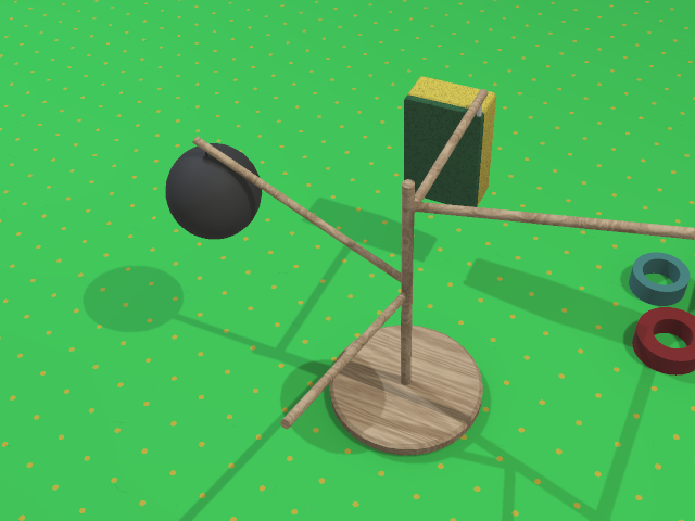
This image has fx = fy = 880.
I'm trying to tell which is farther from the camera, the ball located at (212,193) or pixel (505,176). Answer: pixel (505,176)
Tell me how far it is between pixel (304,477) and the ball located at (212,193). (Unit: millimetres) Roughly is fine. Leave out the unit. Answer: 233
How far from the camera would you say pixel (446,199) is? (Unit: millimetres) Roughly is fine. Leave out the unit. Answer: 767
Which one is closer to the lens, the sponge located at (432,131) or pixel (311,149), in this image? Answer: sponge located at (432,131)
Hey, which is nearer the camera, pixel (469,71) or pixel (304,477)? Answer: pixel (304,477)
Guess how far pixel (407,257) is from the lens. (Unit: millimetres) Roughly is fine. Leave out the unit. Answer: 618
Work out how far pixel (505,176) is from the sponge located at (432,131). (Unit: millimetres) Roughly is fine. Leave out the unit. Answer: 223
